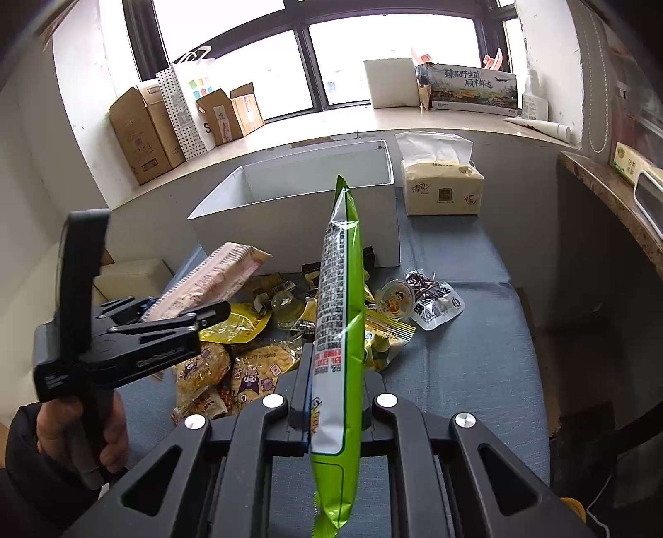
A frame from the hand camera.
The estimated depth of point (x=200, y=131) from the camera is 706mm.
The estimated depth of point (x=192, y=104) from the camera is 642mm.
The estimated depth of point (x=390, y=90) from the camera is 620mm.
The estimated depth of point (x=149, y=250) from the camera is 802mm.
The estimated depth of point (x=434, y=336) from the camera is 250mm.
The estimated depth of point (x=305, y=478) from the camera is 178mm.
